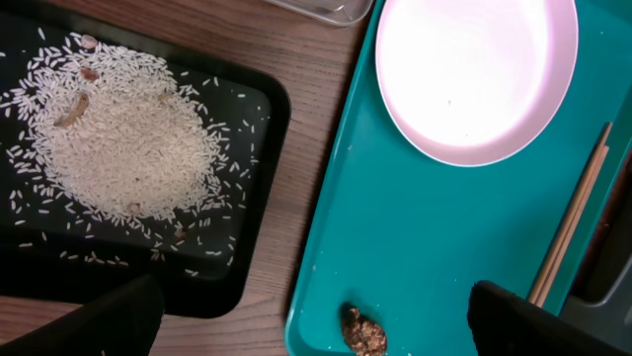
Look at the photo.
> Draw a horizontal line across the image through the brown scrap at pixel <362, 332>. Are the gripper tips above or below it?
above
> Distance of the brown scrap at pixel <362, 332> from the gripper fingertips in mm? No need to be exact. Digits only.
225
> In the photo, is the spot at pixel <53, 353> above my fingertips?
no
